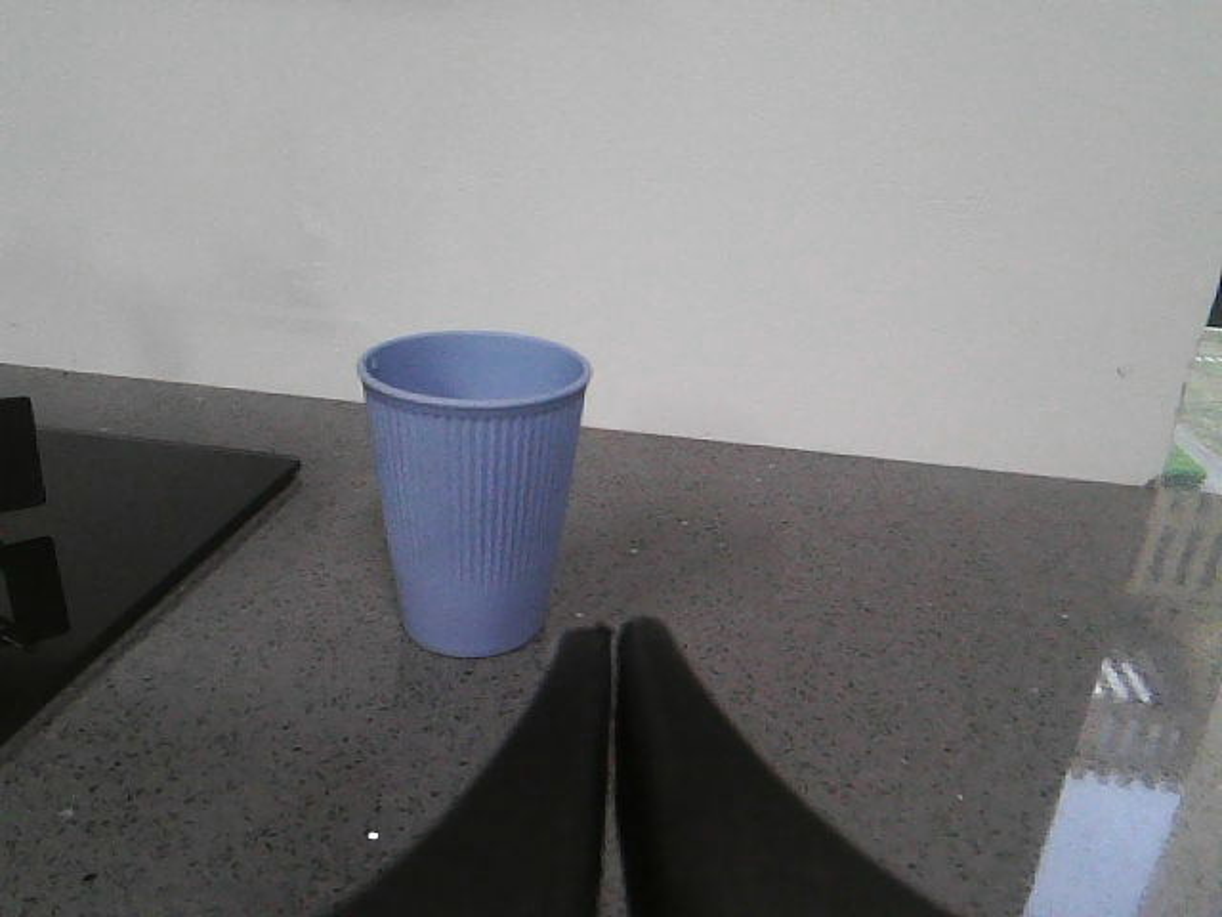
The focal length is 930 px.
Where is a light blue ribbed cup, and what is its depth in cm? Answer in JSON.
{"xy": [472, 409], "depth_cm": 29.5}
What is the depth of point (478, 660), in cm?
34.8
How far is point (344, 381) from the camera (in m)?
0.590
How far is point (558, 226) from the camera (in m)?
0.541
